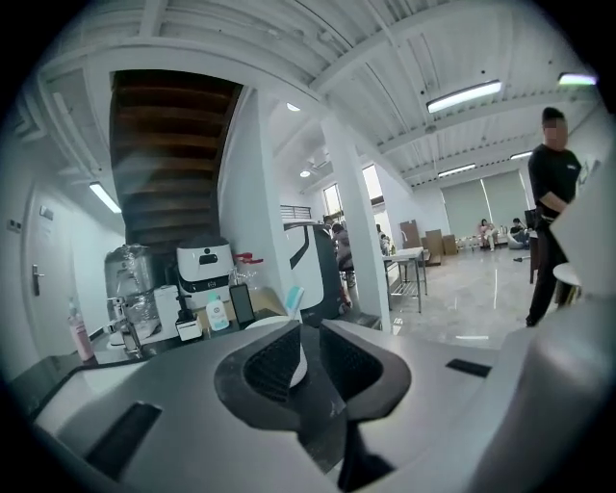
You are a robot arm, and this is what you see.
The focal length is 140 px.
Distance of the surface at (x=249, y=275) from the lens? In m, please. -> Somewhere near 0.904 m.
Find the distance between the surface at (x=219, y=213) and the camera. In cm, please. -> Close to 216.5 cm.
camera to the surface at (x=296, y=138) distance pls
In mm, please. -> 4223 mm, roughly.
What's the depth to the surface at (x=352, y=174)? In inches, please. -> Approximately 52.8 in.
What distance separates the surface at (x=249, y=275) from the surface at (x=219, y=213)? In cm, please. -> They're about 183.8 cm apart.
